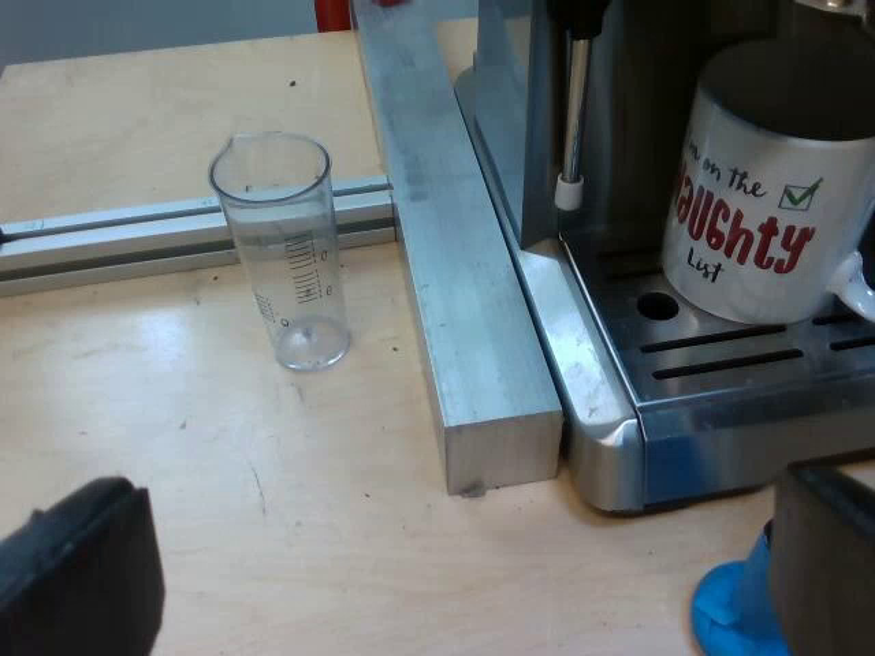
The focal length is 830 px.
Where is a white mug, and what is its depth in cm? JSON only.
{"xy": [766, 178], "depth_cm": 31.0}
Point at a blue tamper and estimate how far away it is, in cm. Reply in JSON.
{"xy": [728, 615], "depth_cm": 31.7}
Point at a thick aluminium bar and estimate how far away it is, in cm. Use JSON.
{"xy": [451, 275], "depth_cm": 40.2}
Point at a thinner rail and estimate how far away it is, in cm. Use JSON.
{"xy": [138, 233], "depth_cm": 45.9}
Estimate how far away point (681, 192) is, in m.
0.349
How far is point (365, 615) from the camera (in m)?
0.340
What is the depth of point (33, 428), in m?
0.411
